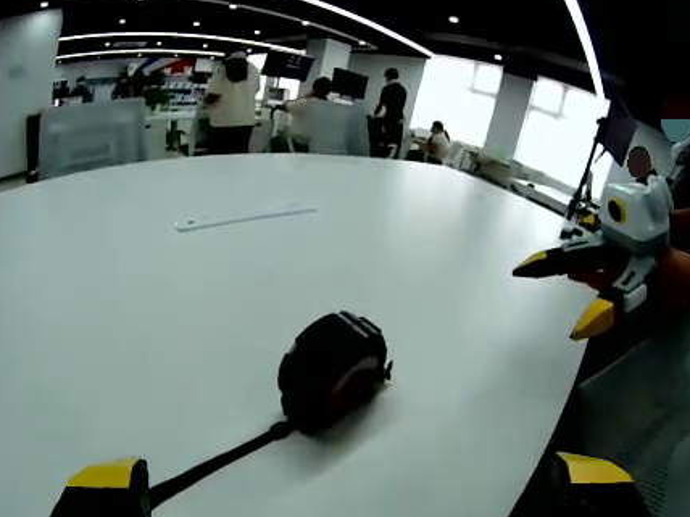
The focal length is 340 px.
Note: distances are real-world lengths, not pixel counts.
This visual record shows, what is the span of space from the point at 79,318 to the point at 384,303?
37.7cm

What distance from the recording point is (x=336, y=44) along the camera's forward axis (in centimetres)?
614.1

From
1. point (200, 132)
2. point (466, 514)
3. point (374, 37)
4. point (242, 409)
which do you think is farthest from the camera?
point (374, 37)

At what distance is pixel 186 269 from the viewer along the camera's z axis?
1.392ft

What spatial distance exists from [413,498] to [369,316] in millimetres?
232

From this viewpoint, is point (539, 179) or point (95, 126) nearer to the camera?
point (95, 126)

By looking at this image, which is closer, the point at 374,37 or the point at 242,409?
the point at 242,409

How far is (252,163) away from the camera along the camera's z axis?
3.432 feet

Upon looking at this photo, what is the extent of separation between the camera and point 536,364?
0.37 m

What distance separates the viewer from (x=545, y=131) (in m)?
4.63

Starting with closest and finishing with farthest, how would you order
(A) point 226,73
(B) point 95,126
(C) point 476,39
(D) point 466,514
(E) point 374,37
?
(D) point 466,514 < (B) point 95,126 < (A) point 226,73 < (C) point 476,39 < (E) point 374,37

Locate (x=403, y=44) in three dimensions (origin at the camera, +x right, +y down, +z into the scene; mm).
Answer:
(1083, -4276, 5757)

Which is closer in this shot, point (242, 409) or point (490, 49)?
point (242, 409)

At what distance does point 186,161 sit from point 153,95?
9.999 ft

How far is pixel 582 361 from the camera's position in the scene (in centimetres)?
39.8

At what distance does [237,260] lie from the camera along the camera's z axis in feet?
1.55

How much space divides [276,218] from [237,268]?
21.0cm

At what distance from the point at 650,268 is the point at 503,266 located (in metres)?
0.43

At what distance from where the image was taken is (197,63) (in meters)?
5.73

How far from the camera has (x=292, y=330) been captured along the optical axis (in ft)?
1.16

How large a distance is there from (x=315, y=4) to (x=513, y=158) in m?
4.06

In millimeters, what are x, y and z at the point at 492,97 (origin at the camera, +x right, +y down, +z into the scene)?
(2523, -2912, 5171)

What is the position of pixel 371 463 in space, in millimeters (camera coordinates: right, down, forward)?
(19, 154, 226)
